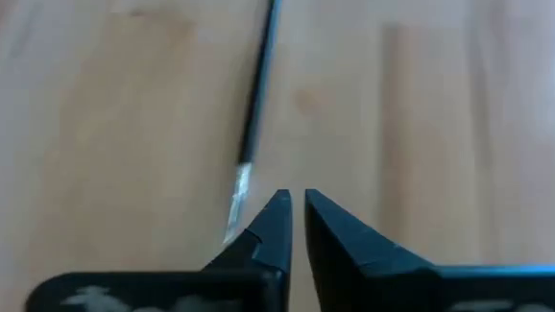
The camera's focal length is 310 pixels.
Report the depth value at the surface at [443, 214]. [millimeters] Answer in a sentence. The camera sees the surface at [443, 214] at a depth of 128mm.
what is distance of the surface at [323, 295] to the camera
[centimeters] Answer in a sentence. From where the picture was taken, the surface at [323, 295] is about 8.4cm away.
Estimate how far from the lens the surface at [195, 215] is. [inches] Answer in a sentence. The surface at [195, 215] has a depth from the camera of 4.8in.
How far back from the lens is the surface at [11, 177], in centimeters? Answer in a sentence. From where the picture was taken, the surface at [11, 177] is about 12.3cm away.
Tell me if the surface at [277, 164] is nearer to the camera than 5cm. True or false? False.
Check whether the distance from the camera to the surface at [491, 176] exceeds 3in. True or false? True.
